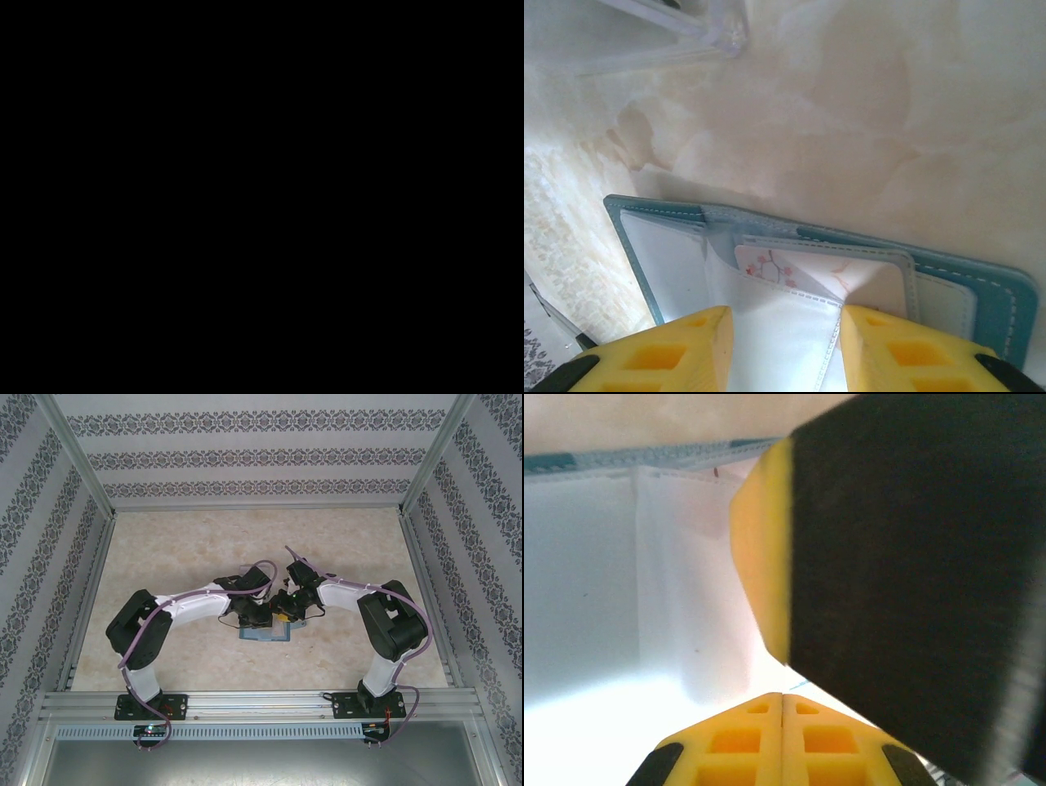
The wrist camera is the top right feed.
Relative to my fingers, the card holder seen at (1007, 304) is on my right.
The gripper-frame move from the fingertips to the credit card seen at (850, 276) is 17 millimetres right, 16 millimetres up and 1 millimetre forward.
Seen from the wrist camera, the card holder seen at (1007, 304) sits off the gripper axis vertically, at 22 millimetres up.
